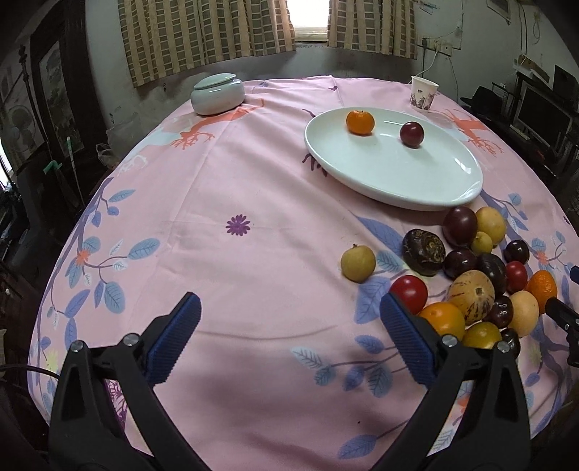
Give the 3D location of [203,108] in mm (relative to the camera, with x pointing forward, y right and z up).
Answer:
(443, -203, 287)

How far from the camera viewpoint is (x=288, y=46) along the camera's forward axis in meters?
0.812

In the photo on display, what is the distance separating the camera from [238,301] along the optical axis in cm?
16.4

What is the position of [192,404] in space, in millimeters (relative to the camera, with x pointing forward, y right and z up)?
(106, -67, -120)

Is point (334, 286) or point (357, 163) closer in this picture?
point (334, 286)

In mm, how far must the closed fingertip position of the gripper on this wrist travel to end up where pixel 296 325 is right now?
39

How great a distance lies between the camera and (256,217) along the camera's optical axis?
0.223 m

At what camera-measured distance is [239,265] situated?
186 millimetres

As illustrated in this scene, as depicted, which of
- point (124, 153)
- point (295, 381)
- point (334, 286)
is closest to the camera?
point (295, 381)

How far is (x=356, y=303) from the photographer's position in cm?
15.5

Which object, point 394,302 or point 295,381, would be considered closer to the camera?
point 394,302

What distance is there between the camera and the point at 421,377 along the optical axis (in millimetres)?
60

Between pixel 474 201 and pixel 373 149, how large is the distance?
0.537 feet

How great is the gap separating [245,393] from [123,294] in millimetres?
148

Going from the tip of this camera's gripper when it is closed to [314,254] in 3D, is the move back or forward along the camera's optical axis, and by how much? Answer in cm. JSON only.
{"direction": "forward", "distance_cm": 5.7}

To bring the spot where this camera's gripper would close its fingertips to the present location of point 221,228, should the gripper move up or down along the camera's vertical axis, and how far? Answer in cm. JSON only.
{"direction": "up", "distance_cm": 3.6}

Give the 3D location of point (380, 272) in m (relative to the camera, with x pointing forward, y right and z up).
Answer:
(0.170, 0.075, -0.035)

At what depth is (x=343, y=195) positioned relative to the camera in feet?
0.756

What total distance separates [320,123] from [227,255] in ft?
0.771

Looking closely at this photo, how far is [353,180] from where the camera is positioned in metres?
0.198

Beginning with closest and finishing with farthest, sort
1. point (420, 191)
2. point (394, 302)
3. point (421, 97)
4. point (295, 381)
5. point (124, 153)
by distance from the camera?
point (394, 302) → point (295, 381) → point (420, 191) → point (421, 97) → point (124, 153)

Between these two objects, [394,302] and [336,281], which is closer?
[394,302]

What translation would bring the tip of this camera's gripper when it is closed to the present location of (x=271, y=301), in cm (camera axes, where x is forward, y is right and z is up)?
(3.2, -1.4, -1.9)

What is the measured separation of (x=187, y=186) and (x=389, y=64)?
4.028ft

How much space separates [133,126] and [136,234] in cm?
93.9

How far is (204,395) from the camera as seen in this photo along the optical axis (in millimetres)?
113

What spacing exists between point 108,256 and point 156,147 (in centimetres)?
26.2
